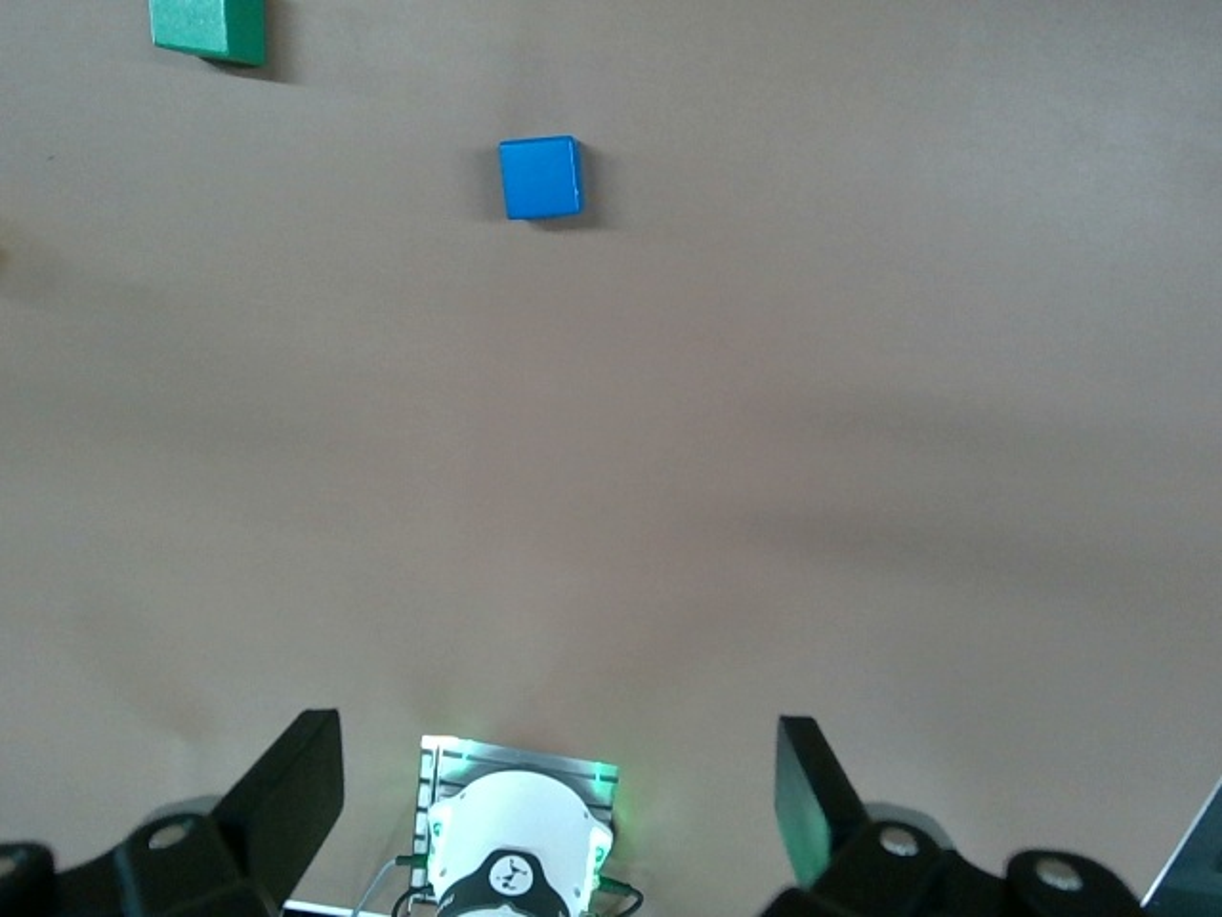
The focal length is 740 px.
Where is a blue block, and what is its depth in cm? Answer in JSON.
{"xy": [541, 167], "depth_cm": 49.1}
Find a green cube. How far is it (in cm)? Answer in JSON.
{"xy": [218, 29], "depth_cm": 46.2}
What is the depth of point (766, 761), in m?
0.725
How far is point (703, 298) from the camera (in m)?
0.565
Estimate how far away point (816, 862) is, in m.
0.118
